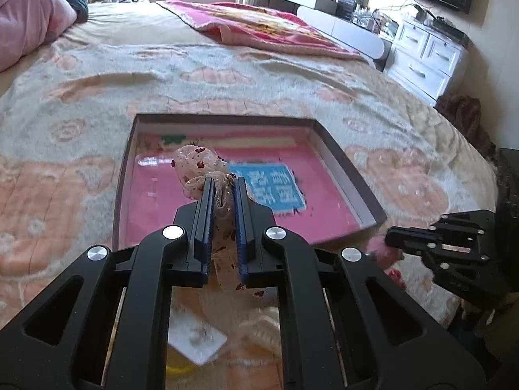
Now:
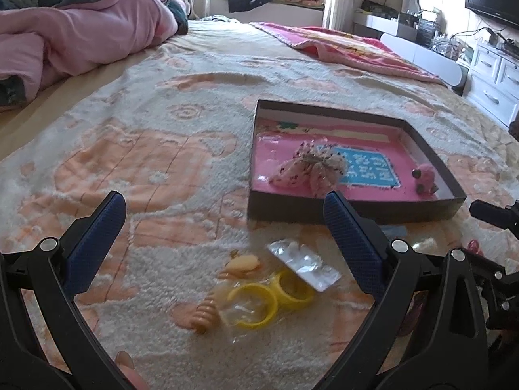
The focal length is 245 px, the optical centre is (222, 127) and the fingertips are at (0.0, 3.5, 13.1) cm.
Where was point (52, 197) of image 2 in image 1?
out of view
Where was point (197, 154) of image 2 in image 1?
[72, 191]
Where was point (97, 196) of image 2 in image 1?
out of view
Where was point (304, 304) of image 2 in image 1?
[187, 373]
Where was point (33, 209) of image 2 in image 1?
out of view
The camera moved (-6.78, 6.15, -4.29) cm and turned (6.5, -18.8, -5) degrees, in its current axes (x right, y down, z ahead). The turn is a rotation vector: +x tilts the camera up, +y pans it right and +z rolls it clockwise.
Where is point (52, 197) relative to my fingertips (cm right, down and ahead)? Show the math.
Match in image 1: out of view, so can't triangulate
Estimated depth ~ 22.3 cm
Right of the camera ~ -19.5 cm
Down from the camera ~ 8.1 cm
From the fingertips = (right, down, depth) - fingertips = (-19.5, 8.1, 22.3) - (0.0, 3.5, 13.1) = (-19.5, 4.6, 9.2) cm
Between the fingers? no
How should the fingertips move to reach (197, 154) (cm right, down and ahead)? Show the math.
Match in image 1: (72, 191)
Lens distortion: too large to triangulate
Estimated depth ~ 33.6 cm
Right of the camera = (x - centre x) * depth / focal length = (197 - 222) * 33.6 / 245 = -3.4 cm
Down from the camera = (y - centre y) * depth / focal length = (154 - 127) * 33.6 / 245 = 3.7 cm
From the fingertips = (right, down, depth) - fingertips = (-3.4, 3.7, 33.6) - (0.0, 3.5, 13.1) = (-3.4, 0.2, 20.5) cm
Between the fingers? no
